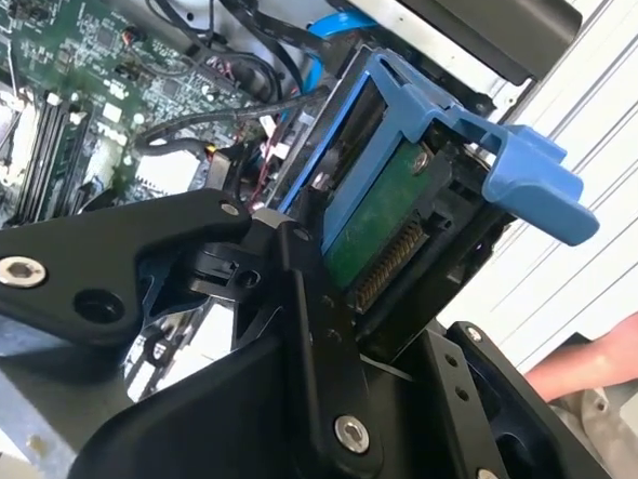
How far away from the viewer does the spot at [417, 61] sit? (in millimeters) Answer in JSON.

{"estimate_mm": 200}

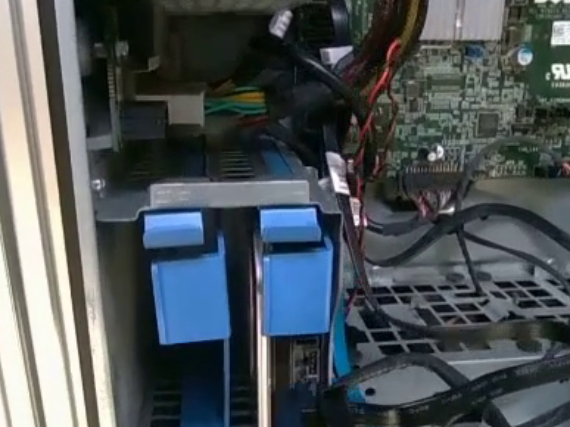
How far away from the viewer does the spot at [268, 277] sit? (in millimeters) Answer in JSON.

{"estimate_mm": 169}

